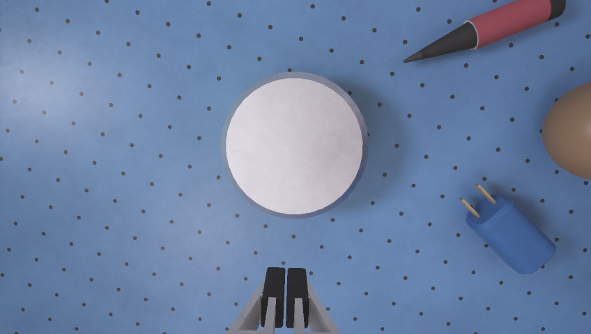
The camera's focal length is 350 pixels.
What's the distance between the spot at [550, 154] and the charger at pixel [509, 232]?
5.1 centimetres
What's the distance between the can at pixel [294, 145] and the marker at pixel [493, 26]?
13.2 centimetres
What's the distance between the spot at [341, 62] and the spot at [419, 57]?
4.7 centimetres
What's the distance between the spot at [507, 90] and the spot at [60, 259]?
32.4 centimetres
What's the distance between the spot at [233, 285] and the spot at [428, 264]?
13.7 centimetres
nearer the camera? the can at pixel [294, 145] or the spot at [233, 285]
The can at pixel [294, 145]
